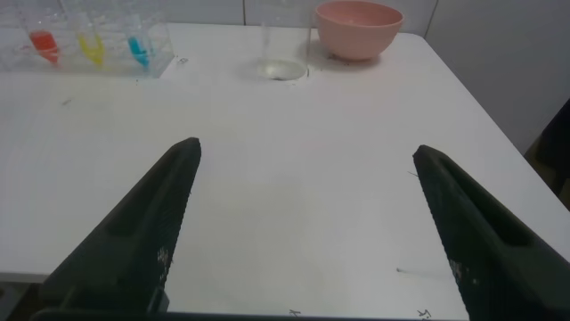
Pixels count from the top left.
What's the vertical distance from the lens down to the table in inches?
8.6 in
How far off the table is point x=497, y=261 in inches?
6.0 in
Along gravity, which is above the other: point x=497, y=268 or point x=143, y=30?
point x=497, y=268
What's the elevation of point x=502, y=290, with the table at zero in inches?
5.8 in
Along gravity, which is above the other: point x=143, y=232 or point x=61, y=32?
point x=143, y=232
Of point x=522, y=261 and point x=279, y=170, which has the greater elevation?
point x=522, y=261
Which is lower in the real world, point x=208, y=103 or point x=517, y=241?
point x=208, y=103
